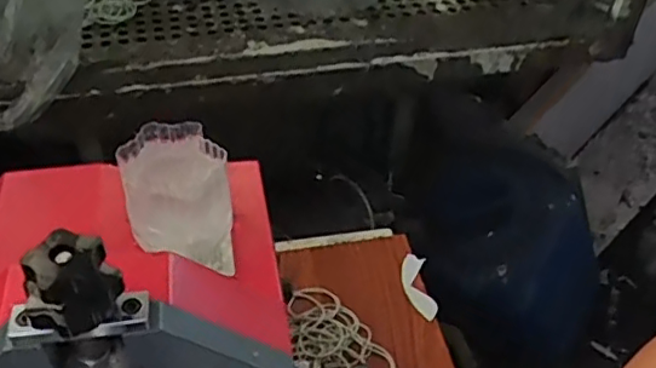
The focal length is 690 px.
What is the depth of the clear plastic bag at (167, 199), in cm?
49.7
